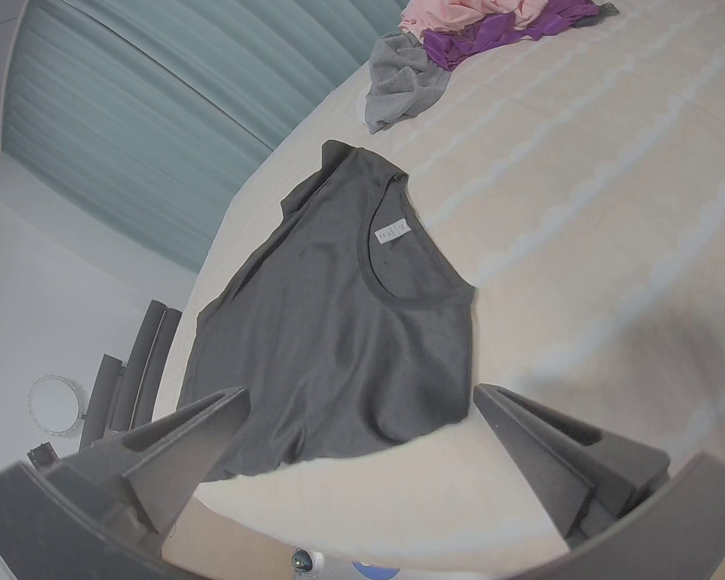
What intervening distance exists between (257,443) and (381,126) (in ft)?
1.599

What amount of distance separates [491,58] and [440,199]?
0.298m

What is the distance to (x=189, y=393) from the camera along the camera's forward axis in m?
0.441

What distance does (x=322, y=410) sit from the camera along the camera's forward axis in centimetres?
20.2

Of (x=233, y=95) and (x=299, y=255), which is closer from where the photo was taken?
(x=299, y=255)

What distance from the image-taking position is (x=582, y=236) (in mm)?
124

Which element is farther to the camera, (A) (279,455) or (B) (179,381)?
(B) (179,381)

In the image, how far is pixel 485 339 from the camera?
0.148 meters

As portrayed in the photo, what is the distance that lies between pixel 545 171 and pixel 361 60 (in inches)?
60.05

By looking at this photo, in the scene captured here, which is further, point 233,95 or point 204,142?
point 204,142

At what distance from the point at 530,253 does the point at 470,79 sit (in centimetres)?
31.0

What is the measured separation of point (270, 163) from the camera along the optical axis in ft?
3.480

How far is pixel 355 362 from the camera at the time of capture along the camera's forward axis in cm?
20.4

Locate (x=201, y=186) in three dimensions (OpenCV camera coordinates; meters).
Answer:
(-1.249, -0.784, 1.589)

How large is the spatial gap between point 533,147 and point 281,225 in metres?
0.399

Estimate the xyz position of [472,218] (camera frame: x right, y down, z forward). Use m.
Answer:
(0.092, -0.058, 0.189)

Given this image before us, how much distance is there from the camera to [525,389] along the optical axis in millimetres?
120

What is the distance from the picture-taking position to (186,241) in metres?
2.013

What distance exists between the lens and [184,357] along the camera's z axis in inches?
23.48

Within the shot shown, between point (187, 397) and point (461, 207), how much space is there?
60.8 centimetres

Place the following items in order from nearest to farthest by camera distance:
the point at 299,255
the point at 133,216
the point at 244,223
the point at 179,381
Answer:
the point at 299,255
the point at 179,381
the point at 244,223
the point at 133,216

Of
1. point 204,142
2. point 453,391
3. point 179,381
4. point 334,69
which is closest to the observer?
point 453,391

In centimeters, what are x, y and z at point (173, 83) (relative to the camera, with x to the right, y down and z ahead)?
(-117.5, -124.6, 95.4)
